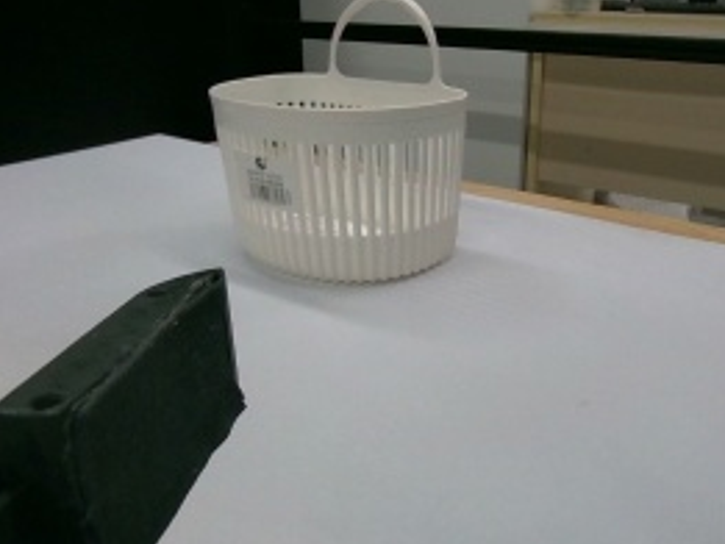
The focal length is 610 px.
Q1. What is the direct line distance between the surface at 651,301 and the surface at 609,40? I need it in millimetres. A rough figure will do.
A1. 890 mm

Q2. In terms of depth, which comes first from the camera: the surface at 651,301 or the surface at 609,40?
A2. the surface at 651,301

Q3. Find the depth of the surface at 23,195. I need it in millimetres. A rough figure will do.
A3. 539 mm

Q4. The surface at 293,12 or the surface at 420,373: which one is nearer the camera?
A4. the surface at 420,373

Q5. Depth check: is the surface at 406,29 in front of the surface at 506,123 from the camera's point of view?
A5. yep

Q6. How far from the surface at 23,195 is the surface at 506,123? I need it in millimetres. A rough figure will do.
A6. 1219 mm

